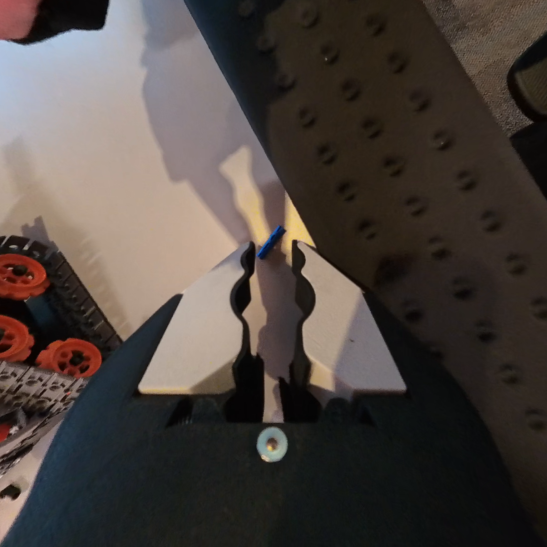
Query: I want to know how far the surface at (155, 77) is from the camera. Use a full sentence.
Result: The scene depth at the surface at (155, 77) is 173 mm.
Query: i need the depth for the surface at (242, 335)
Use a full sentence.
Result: The surface at (242, 335) sits 77 mm from the camera.
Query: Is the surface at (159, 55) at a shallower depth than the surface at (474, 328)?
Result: no
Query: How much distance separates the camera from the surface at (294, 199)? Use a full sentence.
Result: In this image, the depth of the surface at (294, 199) is roughly 140 mm.
